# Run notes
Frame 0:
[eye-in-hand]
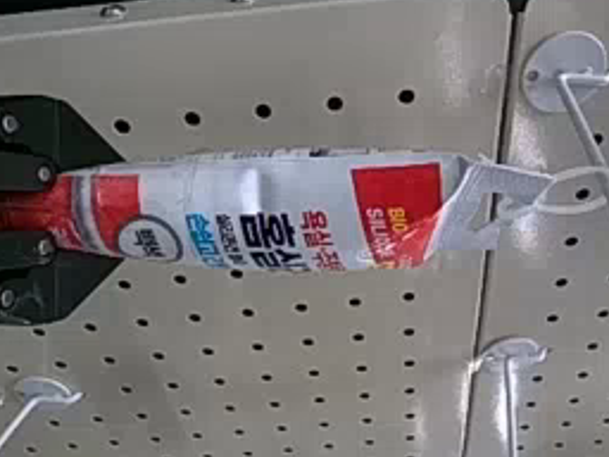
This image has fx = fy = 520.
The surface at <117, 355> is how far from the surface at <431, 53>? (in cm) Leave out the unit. 23.9
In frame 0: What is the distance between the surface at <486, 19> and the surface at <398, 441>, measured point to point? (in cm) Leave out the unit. 29.4
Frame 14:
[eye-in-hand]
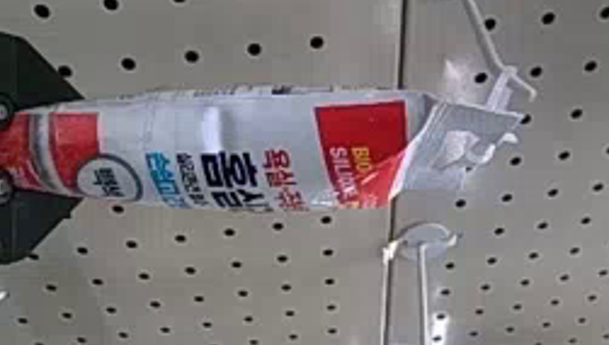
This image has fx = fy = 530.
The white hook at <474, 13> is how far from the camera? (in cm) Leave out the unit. 19.2
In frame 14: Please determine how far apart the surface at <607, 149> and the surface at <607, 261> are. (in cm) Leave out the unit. 11.0
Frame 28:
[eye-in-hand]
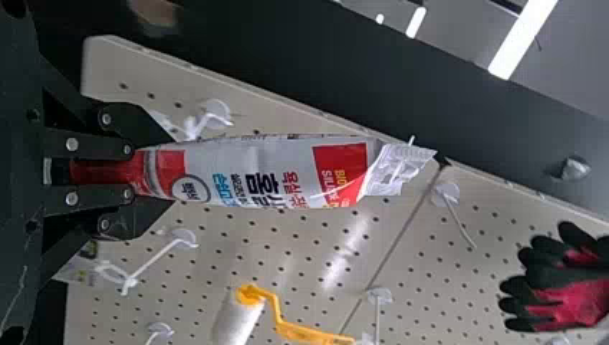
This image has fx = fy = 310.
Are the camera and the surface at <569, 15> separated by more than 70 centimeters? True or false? false
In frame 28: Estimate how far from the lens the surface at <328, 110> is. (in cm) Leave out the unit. 36.2
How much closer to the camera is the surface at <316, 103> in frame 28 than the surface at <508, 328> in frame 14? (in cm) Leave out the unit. 6.0
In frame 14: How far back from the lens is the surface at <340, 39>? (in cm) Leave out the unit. 24.3
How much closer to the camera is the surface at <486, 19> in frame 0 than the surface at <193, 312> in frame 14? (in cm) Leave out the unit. 17.5
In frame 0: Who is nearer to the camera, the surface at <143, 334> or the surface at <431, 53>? surface at <431, 53>
